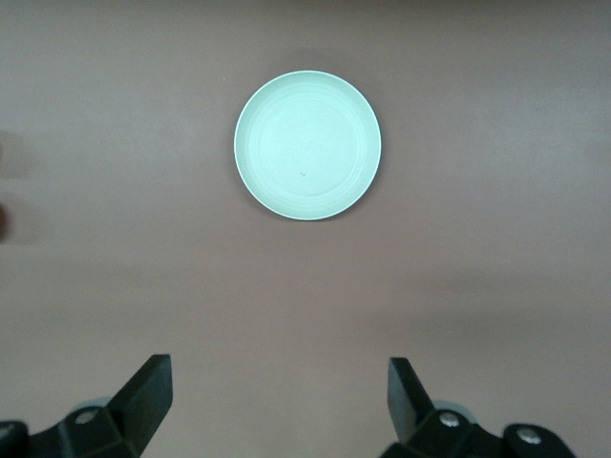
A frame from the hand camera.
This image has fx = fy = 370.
How far is point (341, 99) from where the picture was taken? About 56.8 centimetres.
Please tell me the depth of point (214, 226) as seen from the camera. Looks like 60.8 centimetres.
In this picture, how far from the camera is point (587, 175)? 57.5 centimetres or so.
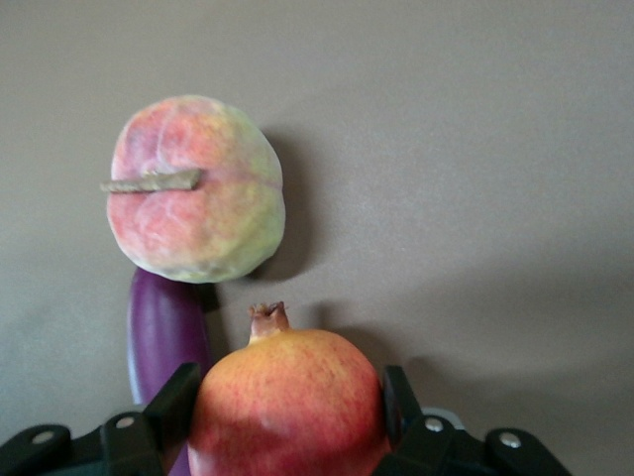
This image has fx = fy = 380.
How far is point (81, 47) from where the picture was taken? About 25.2 centimetres.
Please tell me the depth of point (382, 207) as seen from the camera. Looks like 17.9 centimetres.
In this picture, how far from the camera is point (549, 117)? 15.5 centimetres or so.
